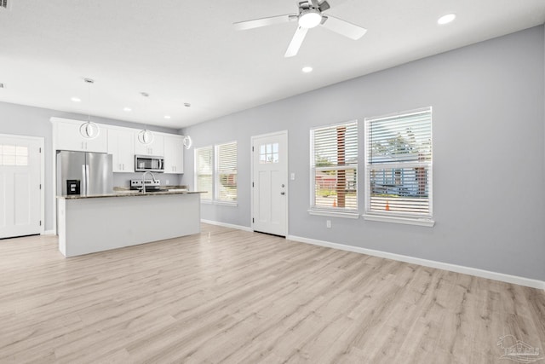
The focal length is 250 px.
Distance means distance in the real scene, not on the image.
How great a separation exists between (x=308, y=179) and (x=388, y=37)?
2477 mm

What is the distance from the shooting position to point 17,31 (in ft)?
8.88

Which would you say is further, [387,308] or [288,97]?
[288,97]

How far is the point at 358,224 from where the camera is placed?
4043 millimetres

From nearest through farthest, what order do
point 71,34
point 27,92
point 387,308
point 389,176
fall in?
point 387,308
point 71,34
point 389,176
point 27,92

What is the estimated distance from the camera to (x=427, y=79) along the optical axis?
11.1 ft

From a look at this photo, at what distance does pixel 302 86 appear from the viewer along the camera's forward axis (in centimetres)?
447

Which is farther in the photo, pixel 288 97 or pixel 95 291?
pixel 288 97

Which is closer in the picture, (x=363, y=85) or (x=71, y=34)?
(x=71, y=34)

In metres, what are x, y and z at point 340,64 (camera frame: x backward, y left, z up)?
(-3.62, -0.97, 1.68)

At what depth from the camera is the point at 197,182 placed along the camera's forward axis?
736cm

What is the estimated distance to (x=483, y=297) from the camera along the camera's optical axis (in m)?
2.52

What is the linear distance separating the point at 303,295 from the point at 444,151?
2.54 meters

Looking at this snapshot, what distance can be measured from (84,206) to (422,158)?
5.08 meters

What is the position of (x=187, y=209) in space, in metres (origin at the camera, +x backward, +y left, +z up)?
(-5.30, 1.77, -0.57)

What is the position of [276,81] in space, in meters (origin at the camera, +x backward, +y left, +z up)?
(-4.23, -0.06, 1.68)

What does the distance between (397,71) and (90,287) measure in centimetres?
474

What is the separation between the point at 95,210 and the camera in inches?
162

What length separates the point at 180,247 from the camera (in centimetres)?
436

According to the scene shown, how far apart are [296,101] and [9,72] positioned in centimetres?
447

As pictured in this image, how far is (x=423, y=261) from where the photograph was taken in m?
3.41

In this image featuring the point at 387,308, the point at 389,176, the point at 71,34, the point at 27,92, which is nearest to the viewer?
the point at 387,308

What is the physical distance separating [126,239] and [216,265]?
2.05 meters
